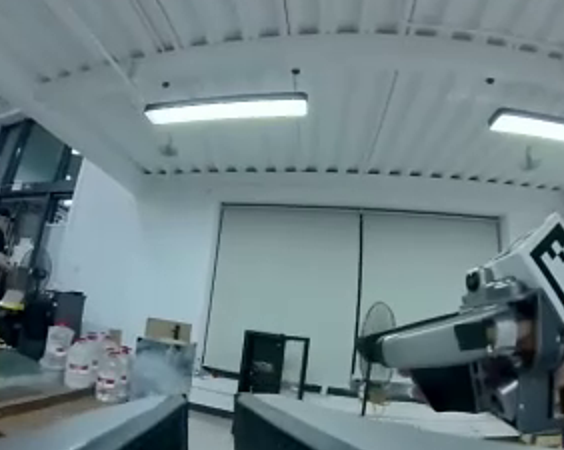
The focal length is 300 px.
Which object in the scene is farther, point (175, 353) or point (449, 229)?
point (449, 229)

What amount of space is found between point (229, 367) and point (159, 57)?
3.283 m

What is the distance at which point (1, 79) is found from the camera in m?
1.610

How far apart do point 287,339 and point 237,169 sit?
2109 millimetres

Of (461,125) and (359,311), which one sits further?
(359,311)

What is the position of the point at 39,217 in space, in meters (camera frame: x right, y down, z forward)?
(-4.325, -0.234, 4.346)

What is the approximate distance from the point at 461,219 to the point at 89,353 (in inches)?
180.67

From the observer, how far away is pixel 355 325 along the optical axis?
11.206ft

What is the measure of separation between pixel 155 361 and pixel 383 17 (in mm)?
3411

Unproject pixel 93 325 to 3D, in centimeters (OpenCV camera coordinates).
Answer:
(-247.2, 132.2, 334.1)

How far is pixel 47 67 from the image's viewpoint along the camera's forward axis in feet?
6.144

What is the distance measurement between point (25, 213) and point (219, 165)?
13.564 ft

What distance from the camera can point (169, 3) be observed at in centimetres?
153.3

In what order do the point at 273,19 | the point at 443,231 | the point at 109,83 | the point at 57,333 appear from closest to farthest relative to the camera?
the point at 273,19 → the point at 109,83 → the point at 57,333 → the point at 443,231

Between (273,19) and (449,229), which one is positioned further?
(449,229)

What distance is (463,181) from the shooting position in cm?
357.7

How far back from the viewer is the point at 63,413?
1.814 m

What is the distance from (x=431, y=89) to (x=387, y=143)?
809mm

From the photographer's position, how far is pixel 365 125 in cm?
272.2

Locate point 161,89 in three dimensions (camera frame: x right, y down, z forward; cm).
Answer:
(-96.1, -115.9, 228.4)

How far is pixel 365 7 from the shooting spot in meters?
1.593

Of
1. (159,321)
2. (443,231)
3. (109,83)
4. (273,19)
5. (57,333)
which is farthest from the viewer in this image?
(443,231)

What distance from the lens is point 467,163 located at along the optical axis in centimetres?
318.2
